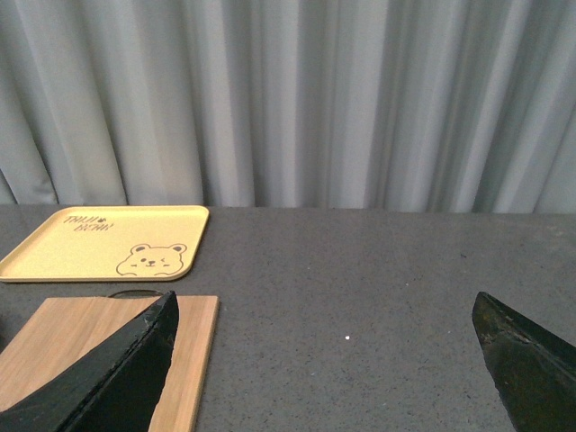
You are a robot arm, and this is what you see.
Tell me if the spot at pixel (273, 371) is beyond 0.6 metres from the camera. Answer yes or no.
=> No.
